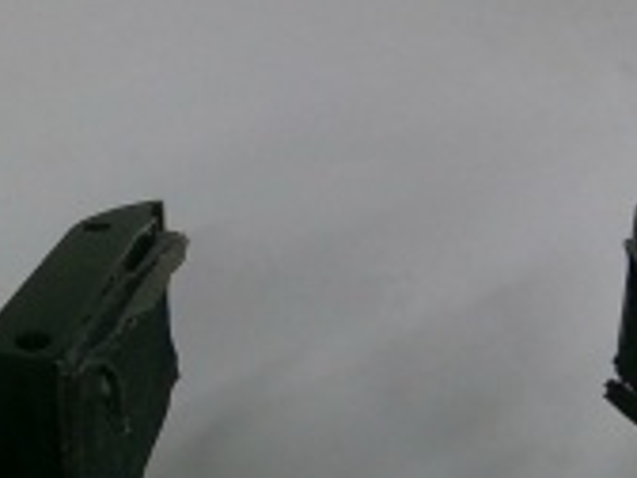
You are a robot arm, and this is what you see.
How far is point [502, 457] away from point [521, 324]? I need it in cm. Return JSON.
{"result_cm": 2.3}
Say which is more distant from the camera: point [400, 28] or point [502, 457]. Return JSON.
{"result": "point [400, 28]"}
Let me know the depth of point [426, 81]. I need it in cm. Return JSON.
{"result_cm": 16.1}
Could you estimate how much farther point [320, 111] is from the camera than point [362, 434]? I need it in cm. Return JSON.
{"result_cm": 3.1}
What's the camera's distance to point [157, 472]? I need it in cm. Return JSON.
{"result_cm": 11.7}
